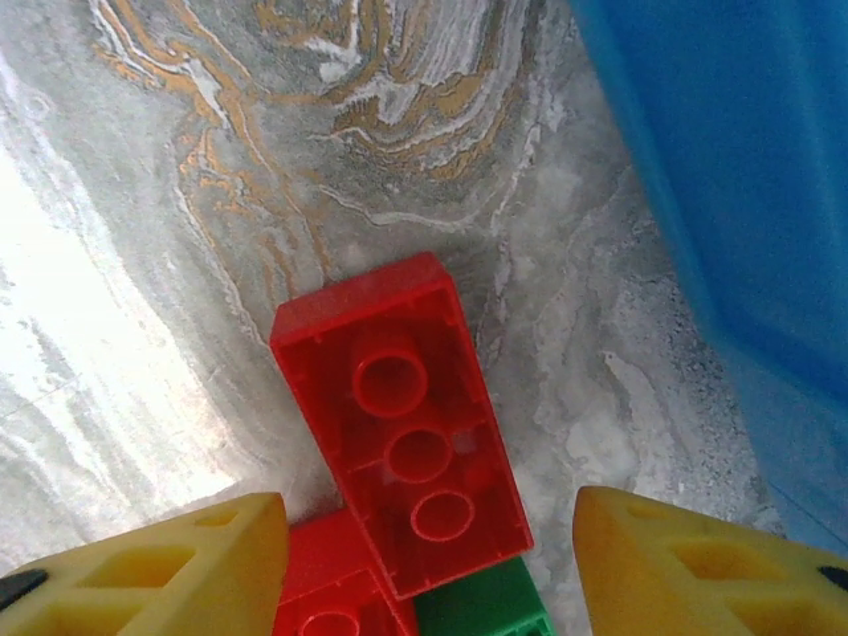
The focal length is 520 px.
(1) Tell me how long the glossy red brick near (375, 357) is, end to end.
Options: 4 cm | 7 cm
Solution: 7 cm
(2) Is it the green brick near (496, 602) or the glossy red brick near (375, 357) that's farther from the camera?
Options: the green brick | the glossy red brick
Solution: the green brick
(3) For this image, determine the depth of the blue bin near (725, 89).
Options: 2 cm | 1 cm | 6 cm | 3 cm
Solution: 6 cm
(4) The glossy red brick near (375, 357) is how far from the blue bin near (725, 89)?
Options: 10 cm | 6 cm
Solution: 6 cm
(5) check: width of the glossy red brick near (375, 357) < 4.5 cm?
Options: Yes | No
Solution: Yes
